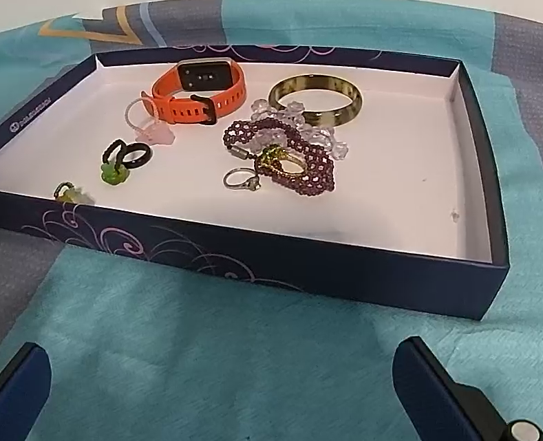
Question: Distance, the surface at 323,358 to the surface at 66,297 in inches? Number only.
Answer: 4.6

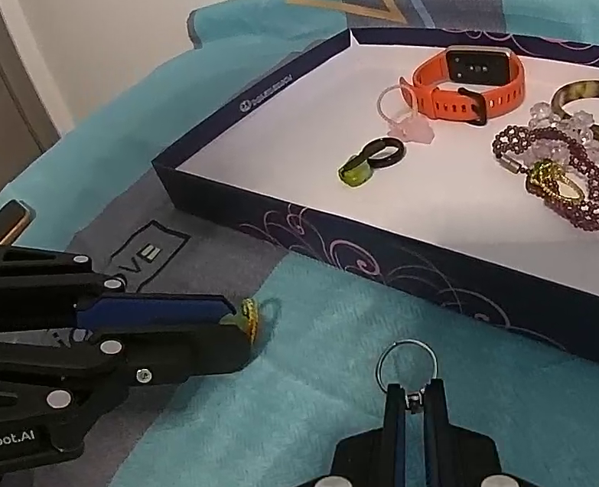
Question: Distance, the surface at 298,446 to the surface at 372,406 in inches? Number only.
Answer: 1.1

